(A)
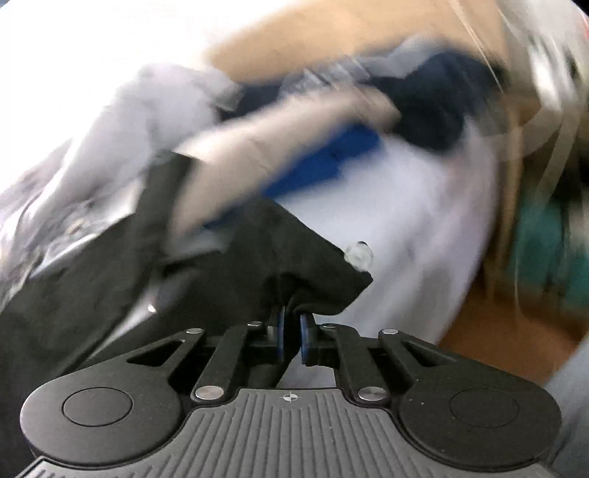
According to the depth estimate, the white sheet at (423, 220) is 0.268 m from the camera.
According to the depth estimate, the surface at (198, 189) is 0.283 m from the camera.
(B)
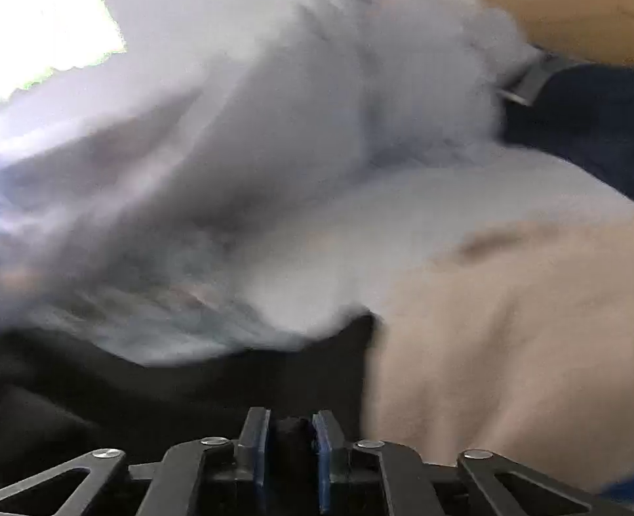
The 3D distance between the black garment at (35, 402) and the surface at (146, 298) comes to 0.276 m.
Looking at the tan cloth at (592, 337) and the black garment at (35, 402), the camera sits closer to the tan cloth.
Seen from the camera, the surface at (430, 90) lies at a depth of 0.854 m.
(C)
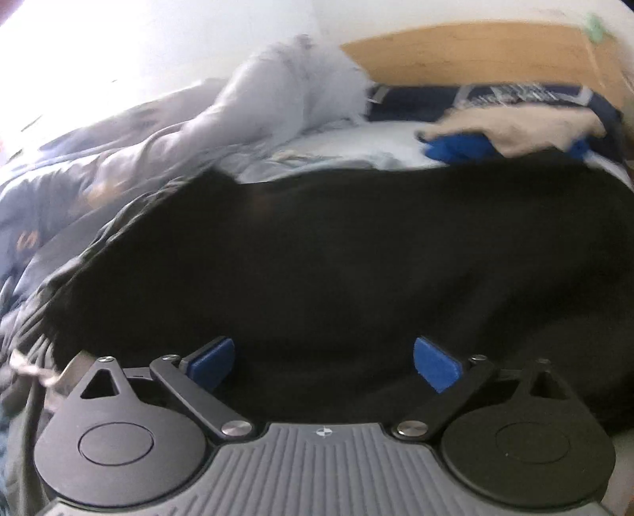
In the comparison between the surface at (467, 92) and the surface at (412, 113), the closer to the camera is the surface at (467, 92).
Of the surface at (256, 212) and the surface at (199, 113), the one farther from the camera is the surface at (199, 113).
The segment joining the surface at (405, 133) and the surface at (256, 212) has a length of 0.629 m.
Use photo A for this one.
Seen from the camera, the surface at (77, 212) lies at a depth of 0.596 m.
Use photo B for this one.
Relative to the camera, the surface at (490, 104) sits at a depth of 0.851 m.
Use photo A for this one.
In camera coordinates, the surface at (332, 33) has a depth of 0.728 m.
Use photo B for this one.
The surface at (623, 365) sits 0.201 m from the camera.
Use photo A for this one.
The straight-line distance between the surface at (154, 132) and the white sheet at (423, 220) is 0.947 m.
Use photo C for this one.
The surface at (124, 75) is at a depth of 0.806 m.
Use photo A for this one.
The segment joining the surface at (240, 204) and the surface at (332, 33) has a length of 0.822 m.
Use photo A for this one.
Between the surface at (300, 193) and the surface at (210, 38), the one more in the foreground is the surface at (300, 193).
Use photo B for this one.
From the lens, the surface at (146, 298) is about 0.681 m away.
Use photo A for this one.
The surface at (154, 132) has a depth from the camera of 0.852 m.
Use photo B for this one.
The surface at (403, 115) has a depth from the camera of 0.893 m.
